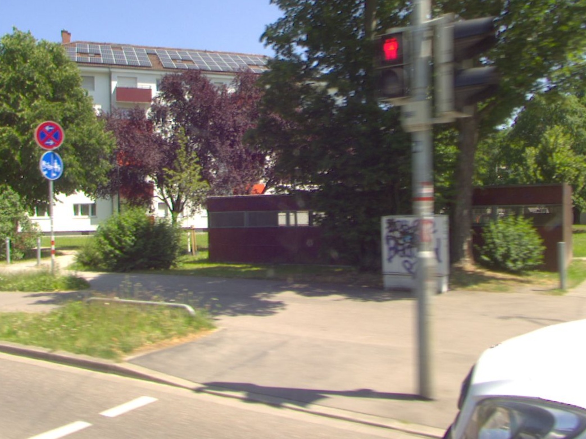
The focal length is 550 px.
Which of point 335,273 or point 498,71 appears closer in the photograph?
point 498,71

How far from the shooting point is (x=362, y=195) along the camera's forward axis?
13.1 meters

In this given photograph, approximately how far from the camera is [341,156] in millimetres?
12583

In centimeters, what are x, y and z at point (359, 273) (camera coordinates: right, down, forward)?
(154, 120, 1302)

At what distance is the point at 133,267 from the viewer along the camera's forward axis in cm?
1504

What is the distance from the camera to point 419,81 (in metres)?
4.69

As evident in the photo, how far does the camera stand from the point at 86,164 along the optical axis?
24678 mm

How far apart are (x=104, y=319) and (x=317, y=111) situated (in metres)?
7.21

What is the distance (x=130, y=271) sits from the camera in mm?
15023

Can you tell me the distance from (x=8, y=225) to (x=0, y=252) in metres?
1.07

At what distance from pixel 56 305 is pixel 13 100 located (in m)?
18.2

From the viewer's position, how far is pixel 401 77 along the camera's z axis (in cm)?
470

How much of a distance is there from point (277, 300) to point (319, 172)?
361 centimetres

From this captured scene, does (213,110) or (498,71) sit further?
(213,110)

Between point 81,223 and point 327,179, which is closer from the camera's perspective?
point 327,179

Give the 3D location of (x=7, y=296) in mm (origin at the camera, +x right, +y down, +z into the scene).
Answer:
(-5620, 1453, 10465)

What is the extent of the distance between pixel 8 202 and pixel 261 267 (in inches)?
431

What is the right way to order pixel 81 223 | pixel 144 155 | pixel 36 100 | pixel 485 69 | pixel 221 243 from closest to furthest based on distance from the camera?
pixel 485 69, pixel 221 243, pixel 36 100, pixel 144 155, pixel 81 223

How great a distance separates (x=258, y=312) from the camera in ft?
27.9

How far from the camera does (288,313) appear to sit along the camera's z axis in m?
8.33

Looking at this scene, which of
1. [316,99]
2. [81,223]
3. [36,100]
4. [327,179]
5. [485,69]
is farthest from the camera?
[81,223]

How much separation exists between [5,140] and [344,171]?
17.8 metres

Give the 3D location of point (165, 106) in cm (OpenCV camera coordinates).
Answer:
(-735, -625, 3134)
